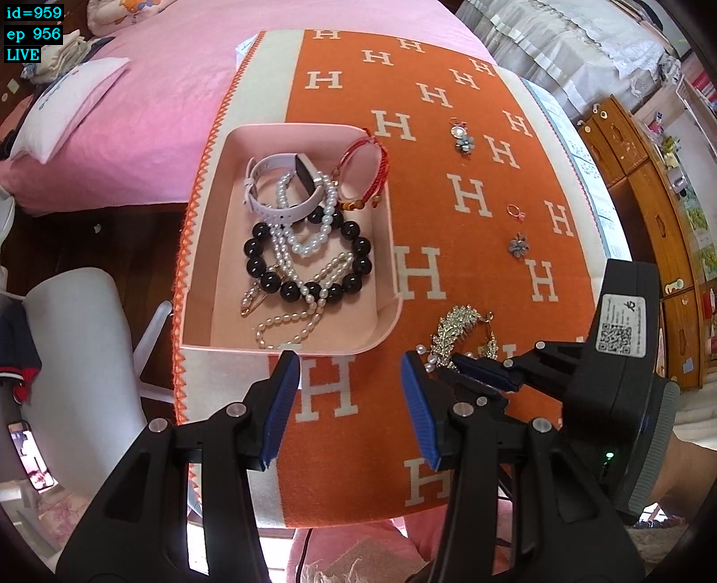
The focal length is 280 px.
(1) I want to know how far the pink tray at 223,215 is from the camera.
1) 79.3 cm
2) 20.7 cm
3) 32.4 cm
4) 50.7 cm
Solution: 2) 20.7 cm
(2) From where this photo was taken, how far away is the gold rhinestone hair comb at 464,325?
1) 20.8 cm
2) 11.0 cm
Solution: 1) 20.8 cm
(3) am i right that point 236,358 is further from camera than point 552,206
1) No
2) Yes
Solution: 1) No
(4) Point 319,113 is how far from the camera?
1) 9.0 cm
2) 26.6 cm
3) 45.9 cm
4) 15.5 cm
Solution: 2) 26.6 cm
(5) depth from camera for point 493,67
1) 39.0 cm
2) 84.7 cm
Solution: 1) 39.0 cm
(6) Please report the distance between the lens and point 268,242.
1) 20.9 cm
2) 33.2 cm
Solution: 1) 20.9 cm
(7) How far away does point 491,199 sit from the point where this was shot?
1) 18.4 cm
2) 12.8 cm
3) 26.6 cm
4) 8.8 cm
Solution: 3) 26.6 cm
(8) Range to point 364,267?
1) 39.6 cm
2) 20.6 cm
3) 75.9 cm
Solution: 2) 20.6 cm
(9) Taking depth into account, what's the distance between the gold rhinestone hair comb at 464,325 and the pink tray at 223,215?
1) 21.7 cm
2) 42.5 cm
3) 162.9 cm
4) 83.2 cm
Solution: 1) 21.7 cm
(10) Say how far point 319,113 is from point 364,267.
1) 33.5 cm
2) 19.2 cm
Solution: 2) 19.2 cm
